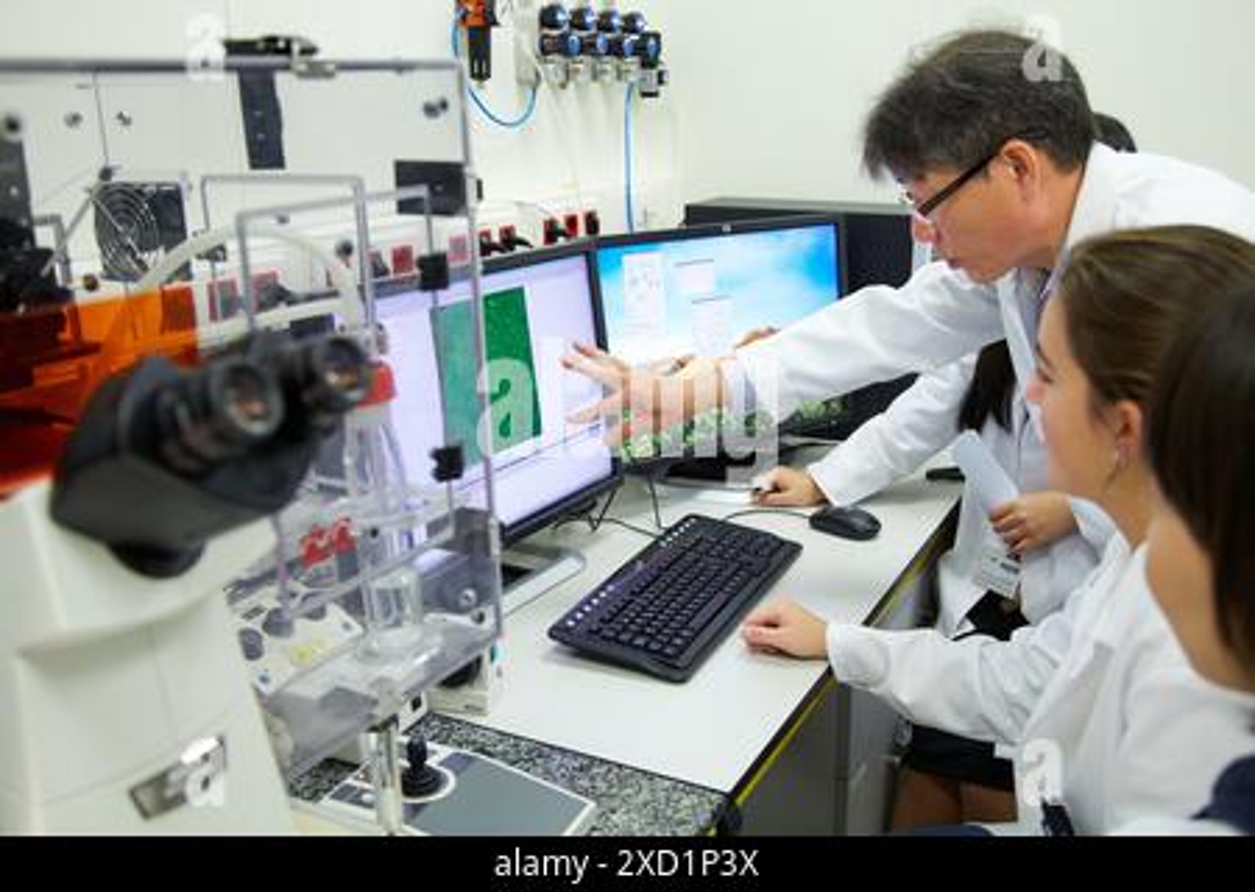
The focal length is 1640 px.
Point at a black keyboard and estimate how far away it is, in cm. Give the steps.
Location: (676, 597)
Endpoints: (575, 648), (785, 539)
Apparent span = sqrt((785 - 575)^2 + (648 - 539)^2) = 237 px
Actual span ≈ 28.1 cm
Distance from the camera = focal length * actual span / apparent span = 1640 * 28.1 / 237 = 194.4 cm
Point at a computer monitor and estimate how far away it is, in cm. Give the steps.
Location: (514, 380)
Endpoints: (467, 282), (548, 522)
Apparent span = sqrt((548 - 467)^2 + (522 - 282)^2) = 253 px
Actual span ≈ 31.6 cm
Distance from the camera = focal length * actual span / apparent span = 1640 * 31.6 / 253 = 204.8 cm
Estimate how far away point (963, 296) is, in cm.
226.9
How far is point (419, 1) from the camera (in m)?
2.376
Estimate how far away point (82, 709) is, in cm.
129.8
